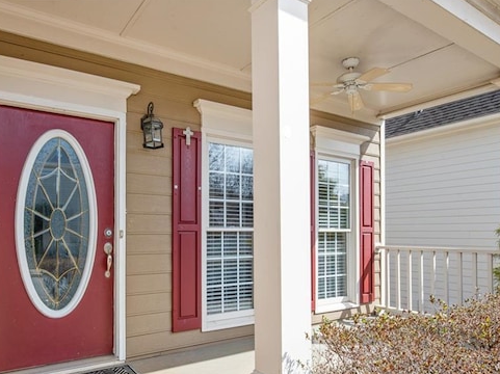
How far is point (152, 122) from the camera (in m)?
3.07
